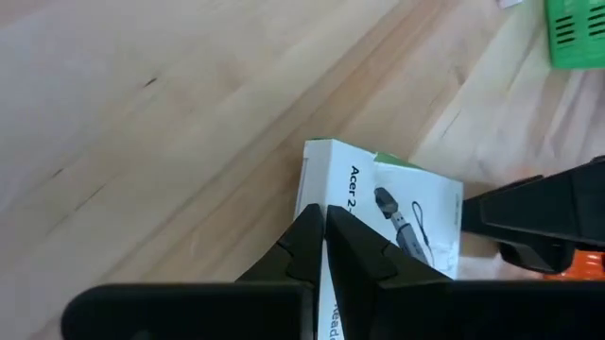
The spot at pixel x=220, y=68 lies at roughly 10.7 cm from the camera.
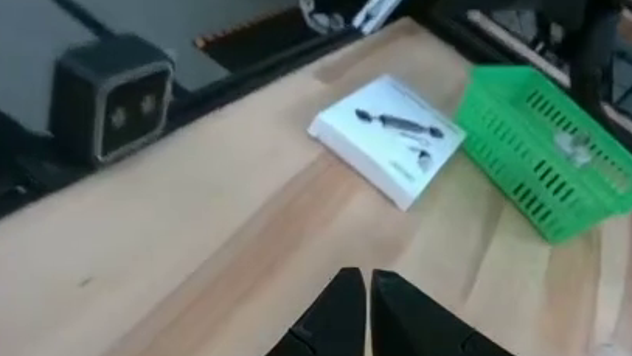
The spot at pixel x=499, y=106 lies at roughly 36.4 cm from the camera.
